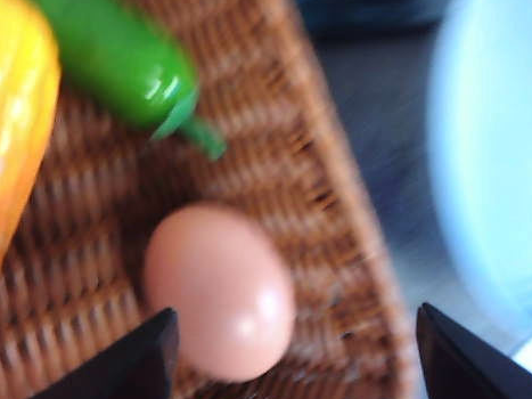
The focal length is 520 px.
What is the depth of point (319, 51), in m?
0.27
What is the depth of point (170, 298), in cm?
15.9
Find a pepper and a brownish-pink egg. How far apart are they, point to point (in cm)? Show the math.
Pepper: at (116, 55), depth ≈ 15.3 cm
Brownish-pink egg: at (213, 268), depth ≈ 15.8 cm
Difference in the image plane ≈ 6.9 cm
Depth difference = 15.8 - 15.3 = 0.5 cm
Distance = sqrt(difference in the image plane^2 + depth difference^2) = sqrt(6.9^2 + 0.5^2) = 6.9 cm
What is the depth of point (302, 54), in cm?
17.6
